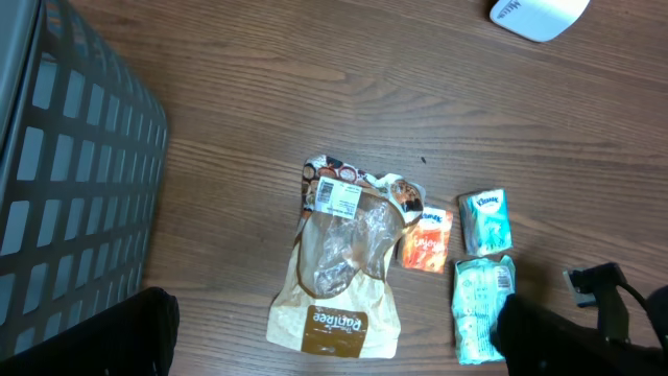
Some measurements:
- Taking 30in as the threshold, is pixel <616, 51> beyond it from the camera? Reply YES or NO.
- NO
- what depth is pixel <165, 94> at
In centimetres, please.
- around 39.0cm
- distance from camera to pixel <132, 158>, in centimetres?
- around 29.1cm
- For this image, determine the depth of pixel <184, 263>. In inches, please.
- around 15.4in
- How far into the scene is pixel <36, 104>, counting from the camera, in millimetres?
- around 163mm
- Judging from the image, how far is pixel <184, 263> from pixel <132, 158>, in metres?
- around 0.150m
